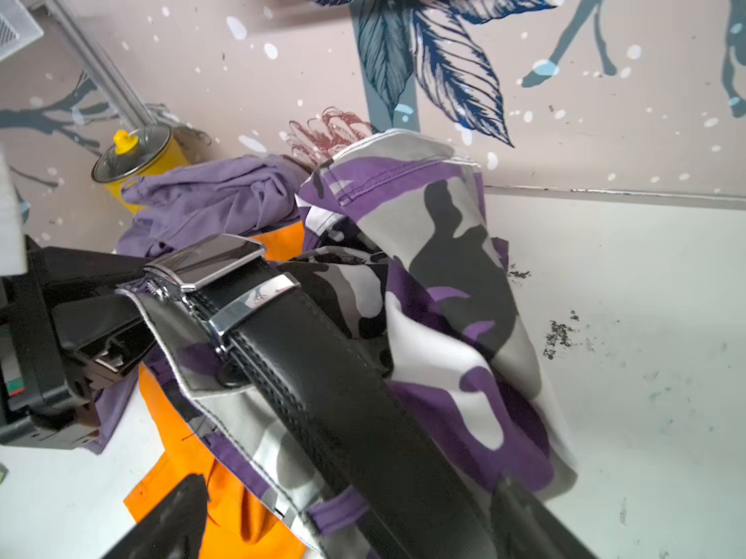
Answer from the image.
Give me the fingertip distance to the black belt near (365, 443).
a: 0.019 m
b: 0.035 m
b

